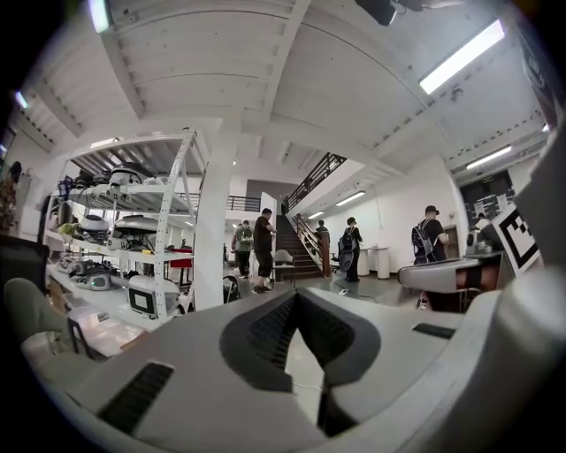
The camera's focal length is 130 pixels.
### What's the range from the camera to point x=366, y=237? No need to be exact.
3.4 m

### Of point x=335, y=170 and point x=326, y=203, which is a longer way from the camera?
point x=326, y=203

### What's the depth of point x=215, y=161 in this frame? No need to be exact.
1.1 m

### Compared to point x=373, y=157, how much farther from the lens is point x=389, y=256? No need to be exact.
0.8 m

